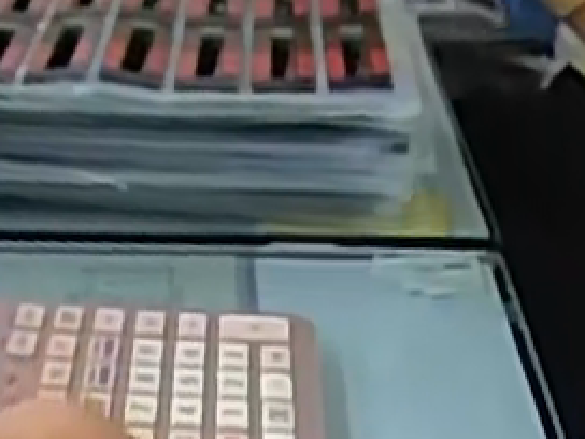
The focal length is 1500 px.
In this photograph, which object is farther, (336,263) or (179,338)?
(336,263)

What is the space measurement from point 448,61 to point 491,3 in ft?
2.33

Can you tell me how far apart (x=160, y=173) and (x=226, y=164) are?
2.9 cm

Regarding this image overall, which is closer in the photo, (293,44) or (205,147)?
(205,147)

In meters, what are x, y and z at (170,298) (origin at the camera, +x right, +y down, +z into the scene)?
(-0.052, 0.034, 0.644)

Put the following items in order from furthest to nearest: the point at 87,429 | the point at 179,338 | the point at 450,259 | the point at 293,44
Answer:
the point at 293,44 > the point at 450,259 > the point at 179,338 > the point at 87,429

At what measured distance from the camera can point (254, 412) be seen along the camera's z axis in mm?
507

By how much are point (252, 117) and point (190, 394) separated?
15.9cm

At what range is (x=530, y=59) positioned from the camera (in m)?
1.87

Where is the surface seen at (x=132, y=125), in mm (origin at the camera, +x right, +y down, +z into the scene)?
(-68, -40, 635)

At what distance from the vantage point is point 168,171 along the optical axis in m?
0.64

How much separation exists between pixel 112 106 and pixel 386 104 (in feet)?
0.38

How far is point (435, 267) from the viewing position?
632 mm

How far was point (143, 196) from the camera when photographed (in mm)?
645

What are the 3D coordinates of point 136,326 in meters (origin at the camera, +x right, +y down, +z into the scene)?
(-0.057, 0.039, 0.550)

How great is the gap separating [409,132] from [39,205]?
0.16m

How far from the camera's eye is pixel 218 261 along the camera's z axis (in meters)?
0.64

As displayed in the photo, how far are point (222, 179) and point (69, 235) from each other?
0.233ft

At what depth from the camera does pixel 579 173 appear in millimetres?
1156

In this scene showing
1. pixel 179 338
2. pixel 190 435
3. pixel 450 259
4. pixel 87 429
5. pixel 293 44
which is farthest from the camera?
pixel 293 44

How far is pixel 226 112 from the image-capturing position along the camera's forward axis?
24.82 inches

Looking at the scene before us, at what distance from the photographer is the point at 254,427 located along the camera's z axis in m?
0.50
